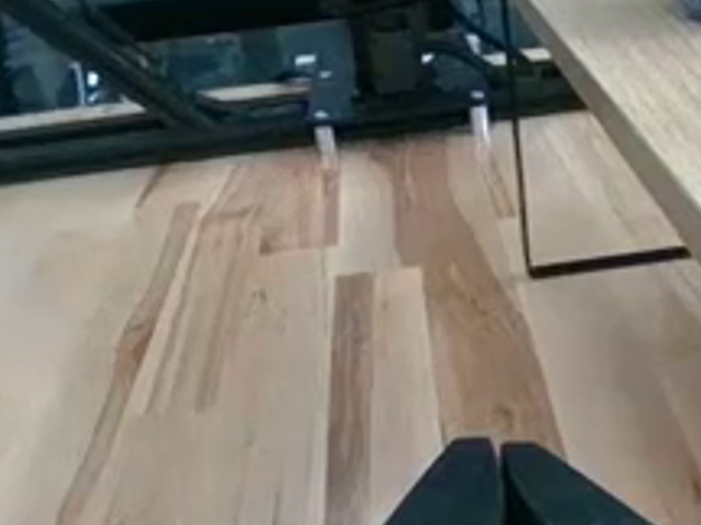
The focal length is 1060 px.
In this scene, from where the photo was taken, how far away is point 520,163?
0.653m

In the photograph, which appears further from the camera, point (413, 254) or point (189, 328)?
point (413, 254)

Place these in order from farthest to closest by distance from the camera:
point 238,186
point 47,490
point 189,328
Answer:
1. point 238,186
2. point 189,328
3. point 47,490

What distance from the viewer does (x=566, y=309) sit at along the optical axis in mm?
477

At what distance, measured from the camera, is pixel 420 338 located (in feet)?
1.545

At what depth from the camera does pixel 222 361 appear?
0.479 meters

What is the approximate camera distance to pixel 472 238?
0.564 metres

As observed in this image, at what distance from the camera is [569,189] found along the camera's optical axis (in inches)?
23.84

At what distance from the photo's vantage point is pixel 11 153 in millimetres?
778

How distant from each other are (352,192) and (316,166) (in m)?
0.062

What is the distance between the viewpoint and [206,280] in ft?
1.853

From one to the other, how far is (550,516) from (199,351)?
16.47 inches

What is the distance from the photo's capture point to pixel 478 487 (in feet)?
0.297

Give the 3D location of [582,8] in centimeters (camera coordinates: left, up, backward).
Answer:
(-8.2, 9.0, -37.1)

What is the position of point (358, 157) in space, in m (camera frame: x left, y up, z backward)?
(-0.007, 0.070, -0.711)

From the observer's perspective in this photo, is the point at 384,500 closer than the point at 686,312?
Yes

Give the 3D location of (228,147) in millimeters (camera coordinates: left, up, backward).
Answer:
(84, 81, -753)

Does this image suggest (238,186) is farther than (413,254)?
Yes

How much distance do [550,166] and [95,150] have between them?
32.8 centimetres

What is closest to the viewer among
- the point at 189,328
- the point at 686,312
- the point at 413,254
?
the point at 686,312

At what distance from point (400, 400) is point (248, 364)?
0.082 m

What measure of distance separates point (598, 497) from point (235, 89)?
0.826 meters

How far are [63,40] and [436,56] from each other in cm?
26.2
